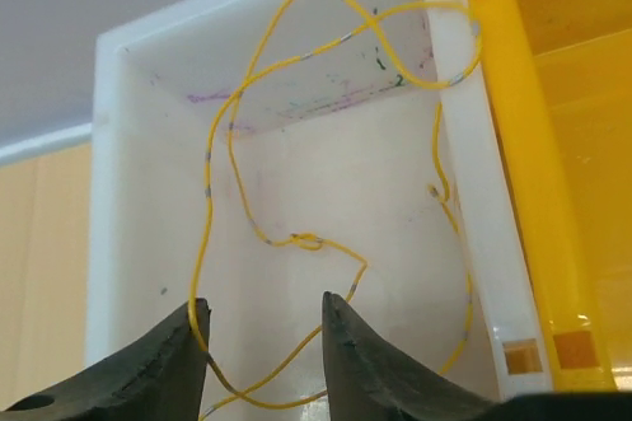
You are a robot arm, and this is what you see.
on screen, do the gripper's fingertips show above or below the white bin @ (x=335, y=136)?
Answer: below
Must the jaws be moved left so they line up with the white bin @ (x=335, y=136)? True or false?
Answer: false
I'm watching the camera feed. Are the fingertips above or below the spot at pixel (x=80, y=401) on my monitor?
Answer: above
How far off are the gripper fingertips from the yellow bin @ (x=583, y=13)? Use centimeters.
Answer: 14.7cm
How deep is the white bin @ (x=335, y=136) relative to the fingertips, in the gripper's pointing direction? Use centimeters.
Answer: 9.2cm
